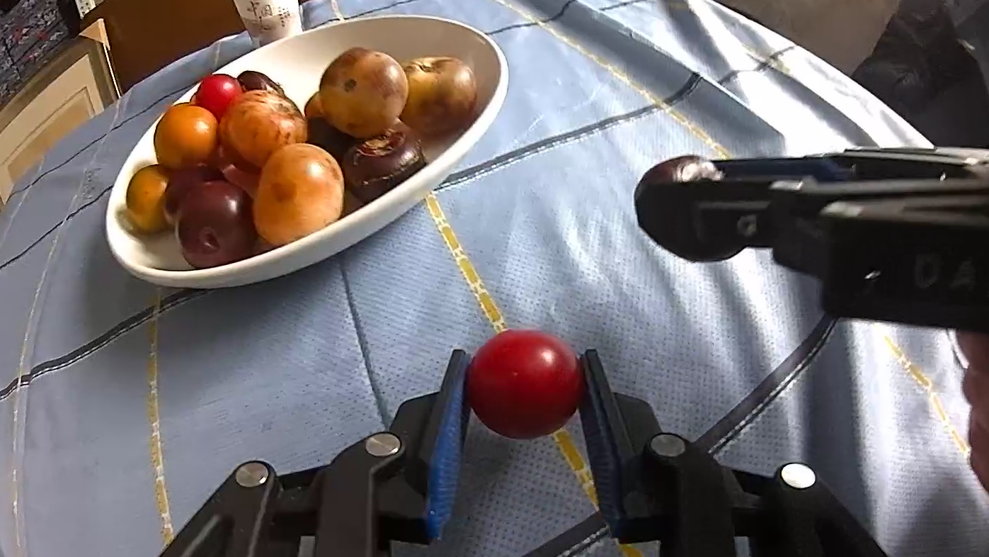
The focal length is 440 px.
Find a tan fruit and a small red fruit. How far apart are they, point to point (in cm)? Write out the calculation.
Tan fruit: at (299, 197), depth ~ 14.9 cm
Small red fruit: at (523, 379), depth ~ 10.2 cm
Gap in the image plane ~ 9.9 cm
Depth gap = 14.9 - 10.2 = 4.7 cm
Straight-line distance = sqrt(gap in the image plane**2 + depth gap**2) = sqrt(9.9**2 + 4.7**2) = 11.0 cm
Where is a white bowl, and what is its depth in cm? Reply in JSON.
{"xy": [295, 62], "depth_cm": 28.6}
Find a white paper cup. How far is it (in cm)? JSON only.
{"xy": [267, 5], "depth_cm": 31.5}
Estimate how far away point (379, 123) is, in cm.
18.2
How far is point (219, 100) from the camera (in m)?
0.188
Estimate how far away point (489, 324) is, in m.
0.161
